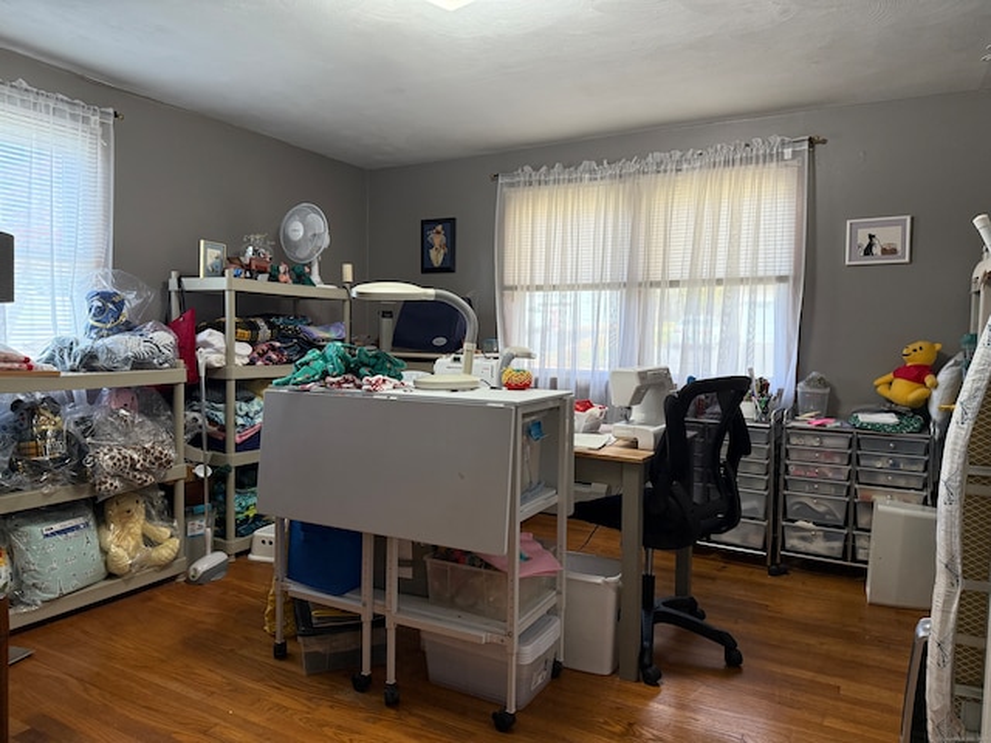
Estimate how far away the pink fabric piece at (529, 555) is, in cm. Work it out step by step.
Edges: (476, 555), (554, 555)
Actual size ≈ 25.0 cm
Size in the image = 554 - 476 = 78 px
Focal length ≈ 650 px
Depth = focal length * actual size / size in the image = 650 * 25.0 / 78 = 208.3 cm
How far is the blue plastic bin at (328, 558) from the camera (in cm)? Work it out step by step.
Edges: (324, 526), (324, 593)
Actual size ≈ 23.0 cm
Size in the image = 593 - 526 = 67 px
Depth = focal length * actual size / size in the image = 650 * 23.0 / 67 = 223.1 cm
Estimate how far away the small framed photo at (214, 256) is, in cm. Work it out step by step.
Edges: (212, 241), (212, 277)
Actual size ≈ 19.3 cm
Size in the image = 277 - 241 = 36 px
Depth = focal length * actual size / size in the image = 650 * 19.3 / 36 = 348.5 cm
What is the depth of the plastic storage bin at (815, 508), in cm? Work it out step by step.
Edges: (784, 506), (847, 513)
Actual size ≈ 31.9 cm
Size in the image = sqrt((847 - 784)^2 + (513 - 506)^2) = 63 px
Depth = focal length * actual size / size in the image = 650 * 31.9 / 63 = 329.1 cm
